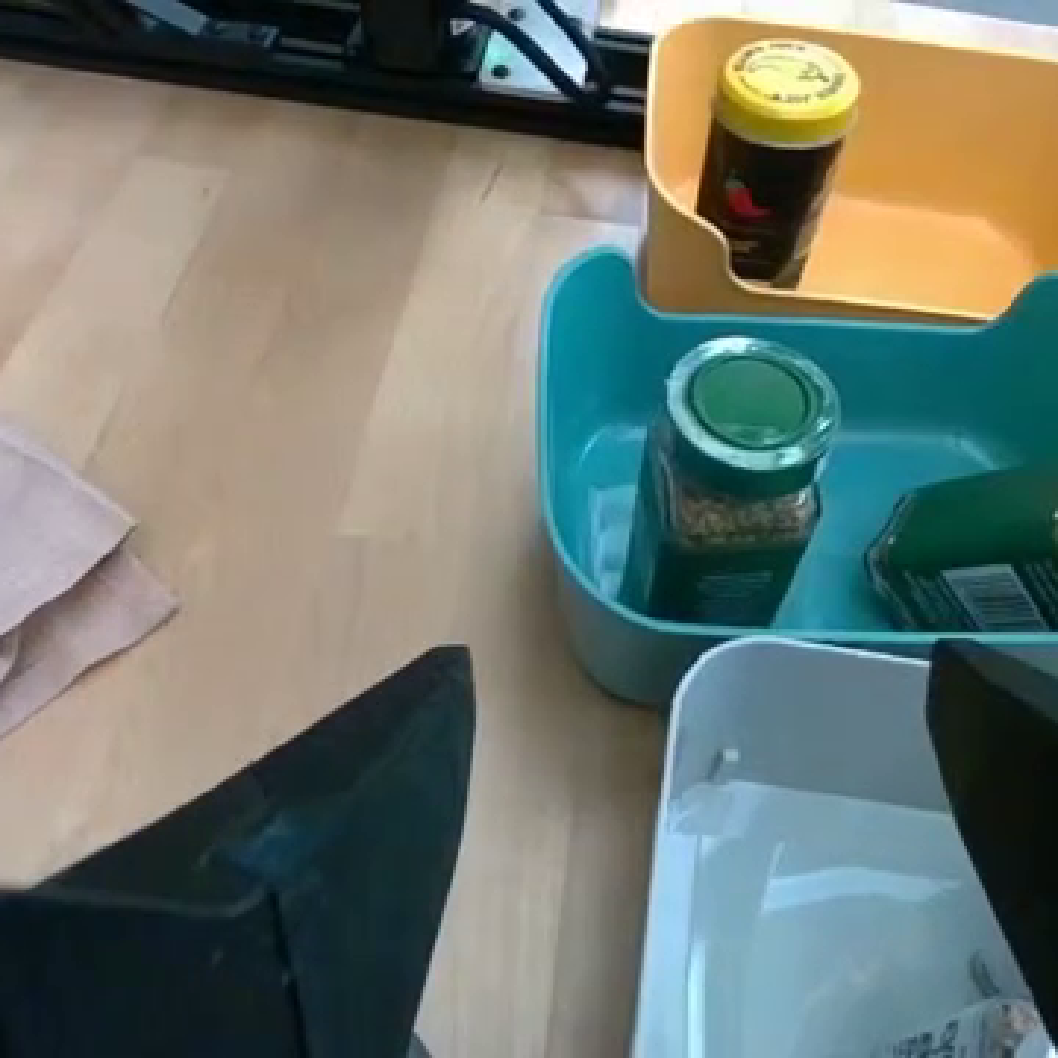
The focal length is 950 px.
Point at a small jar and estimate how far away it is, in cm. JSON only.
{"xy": [724, 515], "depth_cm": 24.6}
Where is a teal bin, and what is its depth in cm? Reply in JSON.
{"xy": [1006, 395], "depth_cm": 37.0}
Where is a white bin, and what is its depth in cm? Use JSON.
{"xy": [818, 921], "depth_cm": 27.5}
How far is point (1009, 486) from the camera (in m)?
0.290
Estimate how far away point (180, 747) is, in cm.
28.7
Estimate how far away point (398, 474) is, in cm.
35.2
